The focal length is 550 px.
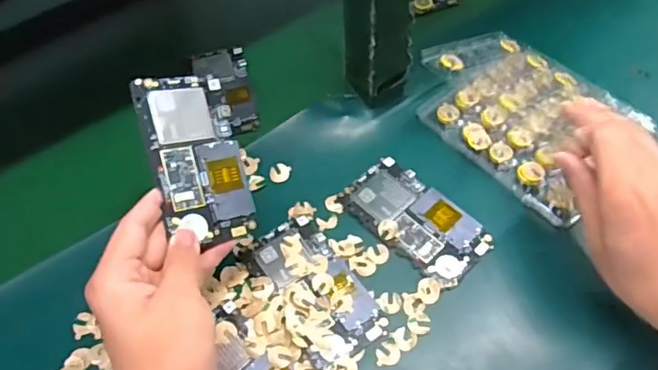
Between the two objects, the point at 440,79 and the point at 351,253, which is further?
the point at 440,79

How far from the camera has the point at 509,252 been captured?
458 mm

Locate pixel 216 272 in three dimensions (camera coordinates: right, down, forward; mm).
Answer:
(-93, 72, 454)

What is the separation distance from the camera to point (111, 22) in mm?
759

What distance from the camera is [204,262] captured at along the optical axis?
399 mm

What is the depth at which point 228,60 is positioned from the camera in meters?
0.60

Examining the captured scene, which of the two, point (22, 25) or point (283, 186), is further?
point (22, 25)

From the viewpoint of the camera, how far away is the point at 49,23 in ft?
2.30

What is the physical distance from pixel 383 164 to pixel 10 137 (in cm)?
52.6

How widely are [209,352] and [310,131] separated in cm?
26.2

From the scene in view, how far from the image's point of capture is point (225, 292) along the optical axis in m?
0.44

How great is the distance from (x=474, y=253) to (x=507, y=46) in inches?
8.49

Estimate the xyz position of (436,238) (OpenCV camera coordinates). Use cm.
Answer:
(9.0, 4.5, 46.1)

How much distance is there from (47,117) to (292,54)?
38.4 centimetres

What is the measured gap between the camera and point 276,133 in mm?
531

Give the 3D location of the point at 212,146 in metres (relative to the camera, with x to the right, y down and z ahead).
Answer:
(-0.086, -0.028, 0.406)

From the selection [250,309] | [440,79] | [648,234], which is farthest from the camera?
[440,79]

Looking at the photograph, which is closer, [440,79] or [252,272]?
[252,272]

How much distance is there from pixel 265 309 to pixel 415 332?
0.388 feet

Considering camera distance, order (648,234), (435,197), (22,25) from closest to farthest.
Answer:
(648,234) < (435,197) < (22,25)

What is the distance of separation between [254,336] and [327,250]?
92 mm

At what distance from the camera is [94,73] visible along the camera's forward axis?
30.33 inches

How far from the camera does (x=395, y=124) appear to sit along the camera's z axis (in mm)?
530
